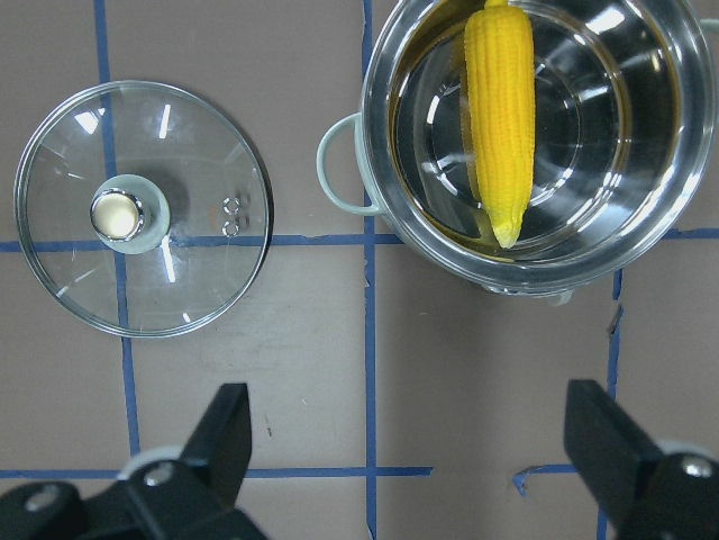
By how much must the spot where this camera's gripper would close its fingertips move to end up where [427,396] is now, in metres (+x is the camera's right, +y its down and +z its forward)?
(0.047, 0.089, 0.363)

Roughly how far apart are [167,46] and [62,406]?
1.195 feet

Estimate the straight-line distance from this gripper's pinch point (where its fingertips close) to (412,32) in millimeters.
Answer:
272

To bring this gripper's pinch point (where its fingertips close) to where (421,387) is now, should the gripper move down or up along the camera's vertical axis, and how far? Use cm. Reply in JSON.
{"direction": "down", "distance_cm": 8.0}

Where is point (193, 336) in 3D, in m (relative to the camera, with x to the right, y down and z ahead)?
(-0.171, 0.067, 0.514)

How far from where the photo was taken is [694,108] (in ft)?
1.17

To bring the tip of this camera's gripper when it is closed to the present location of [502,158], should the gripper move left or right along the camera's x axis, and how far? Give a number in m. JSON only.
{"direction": "right", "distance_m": 0.092}

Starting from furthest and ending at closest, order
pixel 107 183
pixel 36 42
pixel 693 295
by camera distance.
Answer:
pixel 693 295
pixel 36 42
pixel 107 183

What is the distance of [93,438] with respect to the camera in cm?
52.9

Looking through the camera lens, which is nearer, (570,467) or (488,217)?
(488,217)

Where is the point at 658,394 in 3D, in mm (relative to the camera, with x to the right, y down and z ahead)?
(289, 125, 523)

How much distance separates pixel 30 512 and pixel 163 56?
469 mm

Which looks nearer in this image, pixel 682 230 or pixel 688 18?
pixel 688 18

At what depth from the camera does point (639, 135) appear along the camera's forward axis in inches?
15.69

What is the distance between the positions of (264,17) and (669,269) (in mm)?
445

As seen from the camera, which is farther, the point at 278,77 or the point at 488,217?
the point at 278,77

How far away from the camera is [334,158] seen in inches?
19.21

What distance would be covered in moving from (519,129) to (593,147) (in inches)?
3.21

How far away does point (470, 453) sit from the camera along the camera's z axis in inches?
20.94

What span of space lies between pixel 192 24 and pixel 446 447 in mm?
468

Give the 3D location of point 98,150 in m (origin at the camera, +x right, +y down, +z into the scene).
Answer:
(-0.251, -0.110, 0.487)

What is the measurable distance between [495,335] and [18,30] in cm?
52.4

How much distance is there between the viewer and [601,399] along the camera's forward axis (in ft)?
0.43

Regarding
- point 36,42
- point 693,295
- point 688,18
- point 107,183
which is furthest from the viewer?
point 693,295

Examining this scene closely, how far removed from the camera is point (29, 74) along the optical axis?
47.7 cm

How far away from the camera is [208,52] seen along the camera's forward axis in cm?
47.5

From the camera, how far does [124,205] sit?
427 mm
